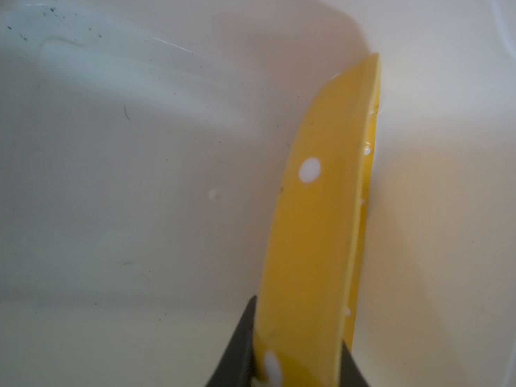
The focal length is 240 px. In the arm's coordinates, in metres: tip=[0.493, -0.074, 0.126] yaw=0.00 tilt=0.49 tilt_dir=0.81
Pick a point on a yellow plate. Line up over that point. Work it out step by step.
Yellow plate: at (306, 305)
Going straight down, the gripper lands at: (240, 225)
Gap right in the image ~ -0.006 m, ignoring height (the point only appears right of the landing spot because of the viewpoint)
Gap up in the image ~ 0.024 m, ignoring height (the point only appears below the landing spot because of the viewpoint)
Image right, in the arm's axes = (cos(yaw), sin(yaw)) = (cos(0.00), sin(0.00)) = (1.000, 0.000)
Image up, in the arm's axes = (-sin(yaw), cos(yaw)) = (0.000, 1.000)
Move = gap right * image right + gap up * image up = -0.006 * (1.000, 0.000) + 0.024 * (0.000, 1.000) = (-0.006, 0.024) m
New position = tip + move = (0.493, -0.074) + (-0.006, 0.024) = (0.487, -0.050) m
Length of the move = sqrt((-0.006)**2 + 0.024**2) = 0.025 m
Lined up already (within 0.02 m)? 0.025 >= 0.02, so no
